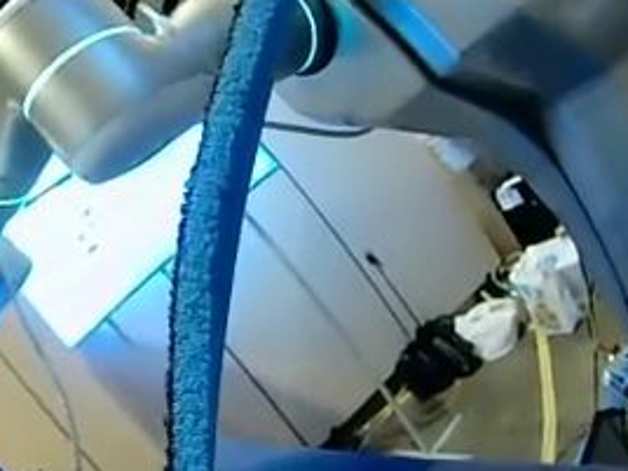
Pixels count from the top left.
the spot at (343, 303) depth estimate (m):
2.498
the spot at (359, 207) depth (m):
2.628
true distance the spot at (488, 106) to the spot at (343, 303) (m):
2.045
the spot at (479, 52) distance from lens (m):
0.377
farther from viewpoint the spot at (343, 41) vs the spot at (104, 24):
spot at (343, 41)
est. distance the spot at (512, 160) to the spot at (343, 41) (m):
0.246
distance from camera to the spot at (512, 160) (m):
0.587
